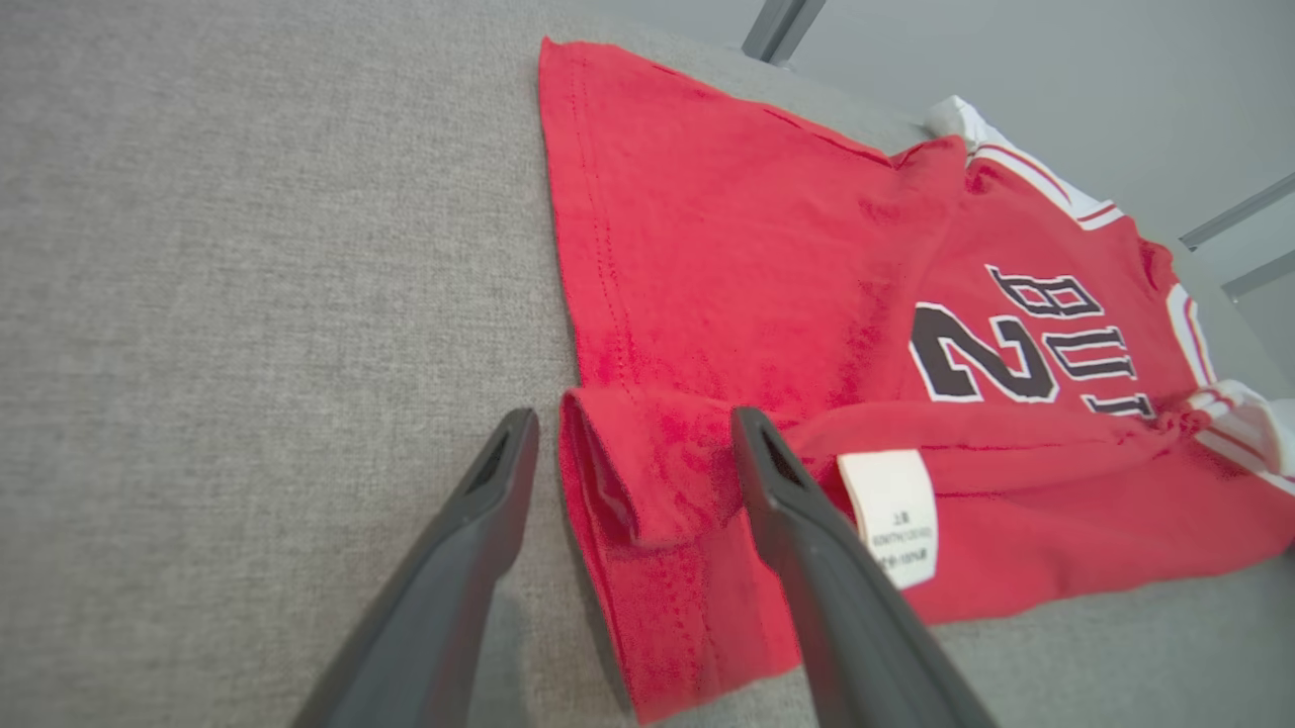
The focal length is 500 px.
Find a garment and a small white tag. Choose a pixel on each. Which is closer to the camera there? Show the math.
Garment: at (911, 296), depth ≈ 18.1 cm
Small white tag: at (887, 481), depth ≈ 11.6 cm
Depths: 11.6 < 18.1
Closer: small white tag
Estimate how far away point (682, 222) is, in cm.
16.9
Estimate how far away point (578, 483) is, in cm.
11.5
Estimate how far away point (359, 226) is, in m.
0.130
